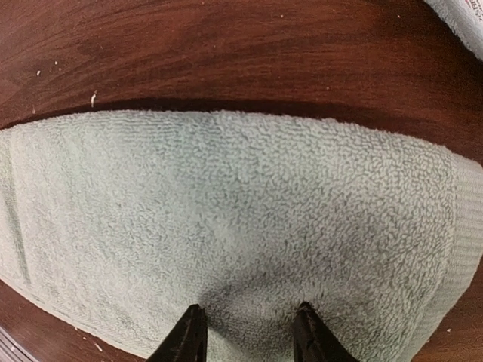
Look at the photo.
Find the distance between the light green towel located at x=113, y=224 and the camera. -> Maybe 10.5 cm.
